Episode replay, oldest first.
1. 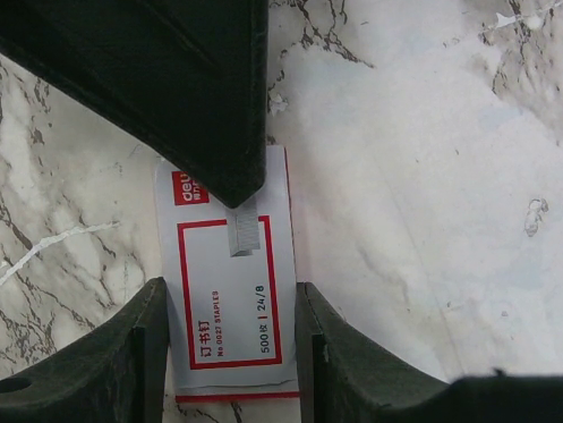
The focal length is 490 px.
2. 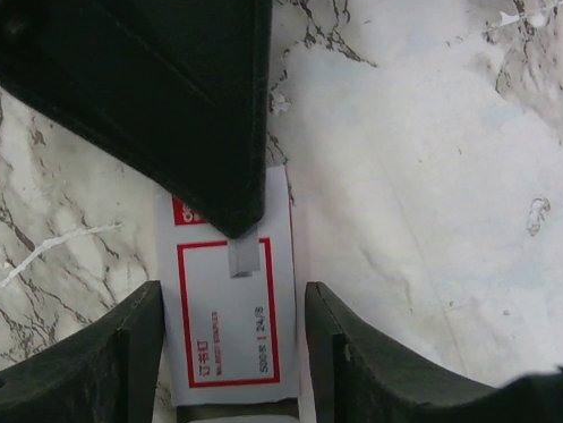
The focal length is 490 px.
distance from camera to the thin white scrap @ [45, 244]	15 centimeters
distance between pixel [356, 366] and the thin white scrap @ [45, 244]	11 centimeters
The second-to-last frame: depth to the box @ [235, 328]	14 centimeters
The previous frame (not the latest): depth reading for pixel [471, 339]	16 centimeters
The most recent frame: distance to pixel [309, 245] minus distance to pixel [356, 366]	7 centimeters
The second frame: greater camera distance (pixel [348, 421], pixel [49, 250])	pixel [49, 250]
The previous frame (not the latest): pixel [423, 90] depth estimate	16 centimeters
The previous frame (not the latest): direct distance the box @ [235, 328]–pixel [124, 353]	5 centimeters
